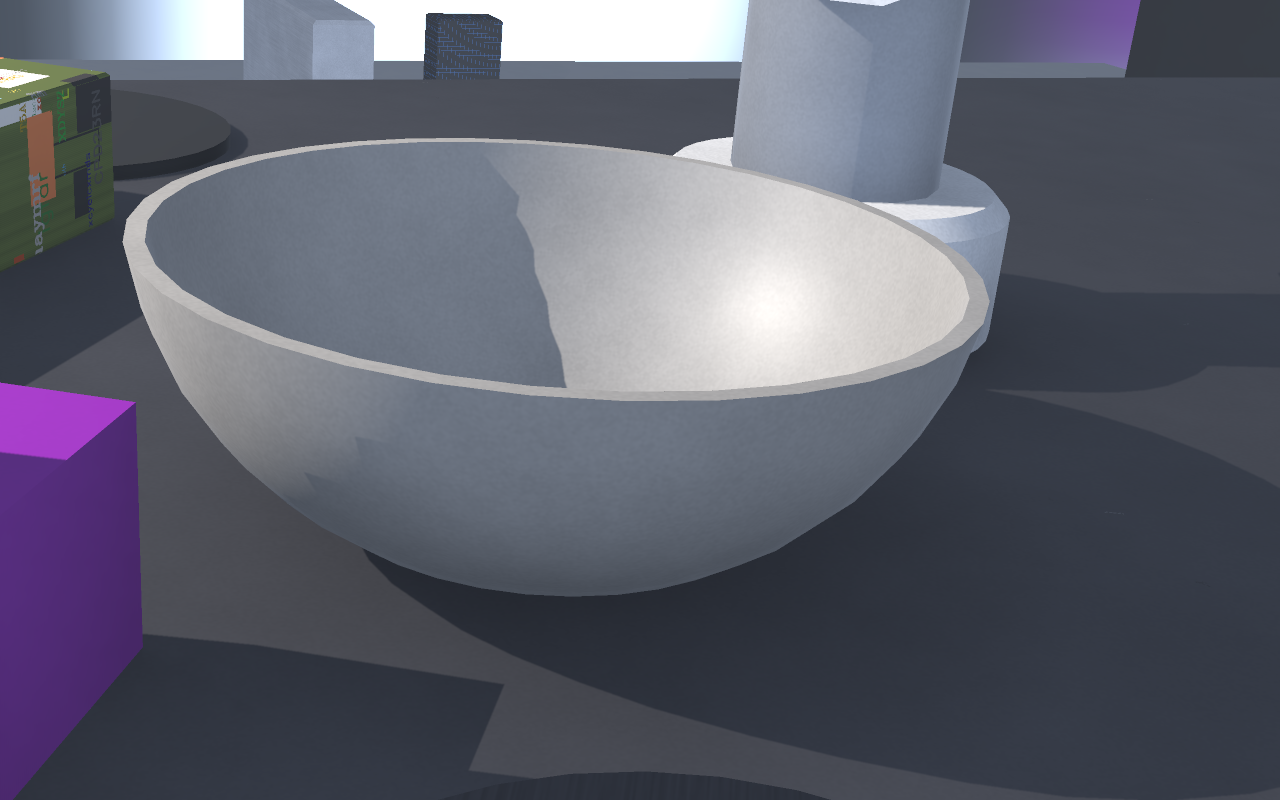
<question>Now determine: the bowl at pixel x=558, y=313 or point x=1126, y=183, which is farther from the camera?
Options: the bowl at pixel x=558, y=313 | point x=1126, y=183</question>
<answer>point x=1126, y=183</answer>
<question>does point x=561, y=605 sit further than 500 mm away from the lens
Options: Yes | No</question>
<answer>No</answer>
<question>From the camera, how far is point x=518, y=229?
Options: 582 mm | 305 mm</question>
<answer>305 mm</answer>
